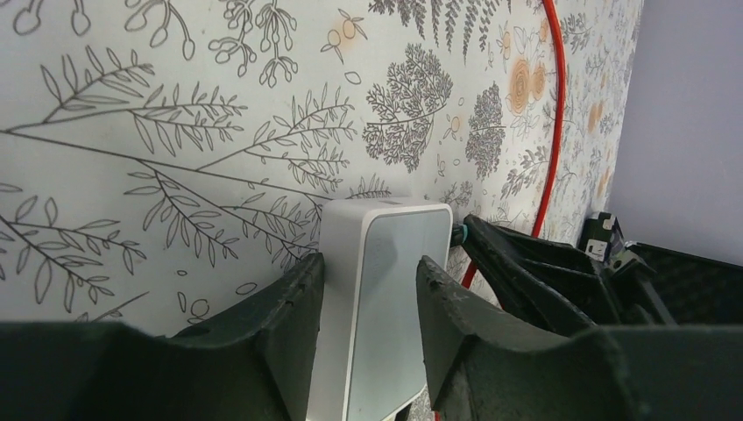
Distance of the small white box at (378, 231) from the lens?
Around 14.4 centimeters
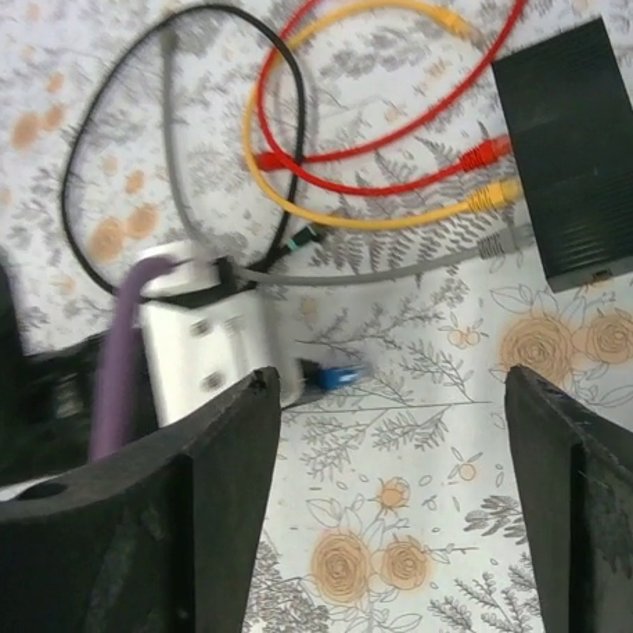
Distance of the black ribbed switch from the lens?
Around 31.8 centimeters
